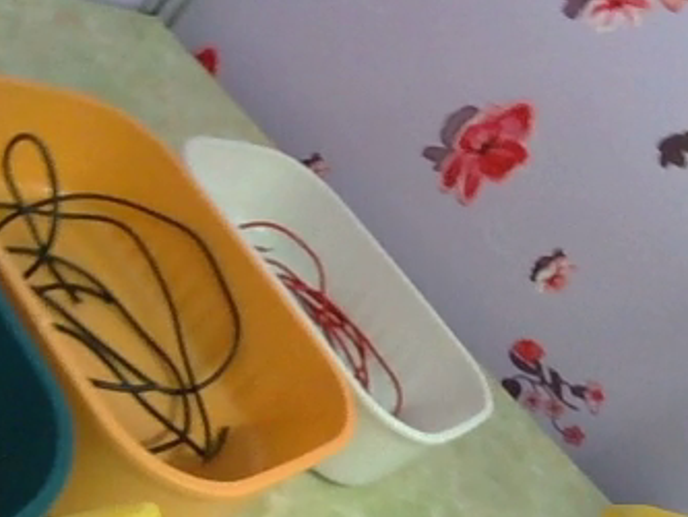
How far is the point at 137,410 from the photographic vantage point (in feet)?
1.31

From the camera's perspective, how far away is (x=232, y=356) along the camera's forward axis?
1.456 feet

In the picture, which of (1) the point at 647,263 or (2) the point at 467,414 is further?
(1) the point at 647,263

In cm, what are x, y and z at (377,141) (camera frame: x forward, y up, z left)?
(83.9, 12.1, -3.5)

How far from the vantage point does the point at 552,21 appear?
0.76 meters

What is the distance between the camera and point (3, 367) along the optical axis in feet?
0.94

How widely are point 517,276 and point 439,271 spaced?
80 millimetres

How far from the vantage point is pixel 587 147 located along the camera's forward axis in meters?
0.76

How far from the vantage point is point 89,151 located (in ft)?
1.53

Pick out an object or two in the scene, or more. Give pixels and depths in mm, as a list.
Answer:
- white tray (432, 367): 568 mm

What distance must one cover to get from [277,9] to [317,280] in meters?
0.38

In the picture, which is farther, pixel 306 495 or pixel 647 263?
pixel 647 263

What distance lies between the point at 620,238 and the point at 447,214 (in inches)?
6.72

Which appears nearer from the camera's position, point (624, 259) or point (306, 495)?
point (306, 495)

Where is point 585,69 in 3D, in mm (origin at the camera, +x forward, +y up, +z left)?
(755, 179, -229)

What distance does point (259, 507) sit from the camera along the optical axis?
411mm

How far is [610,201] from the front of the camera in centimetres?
76.3

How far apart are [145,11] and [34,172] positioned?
480 mm
